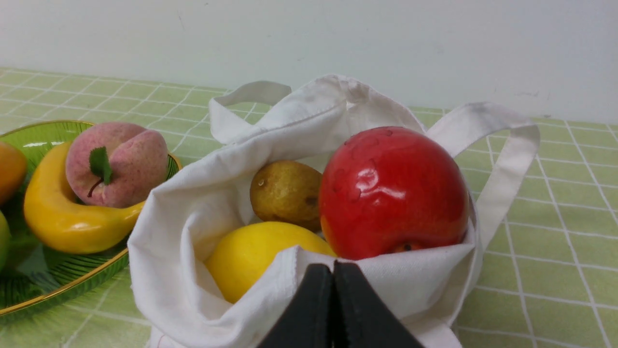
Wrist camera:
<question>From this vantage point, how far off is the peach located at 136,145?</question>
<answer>Estimated at 35.8 centimetres.</answer>
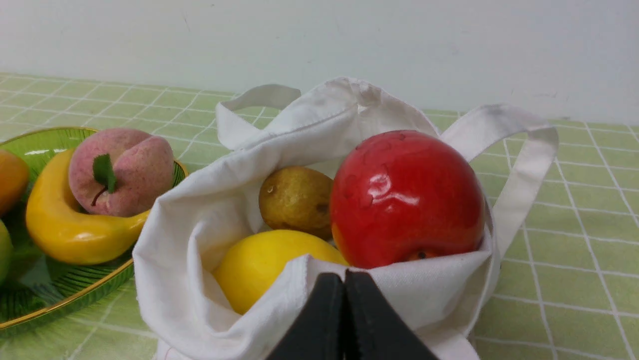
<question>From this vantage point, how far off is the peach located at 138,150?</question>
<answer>Estimated at 35.9 centimetres.</answer>
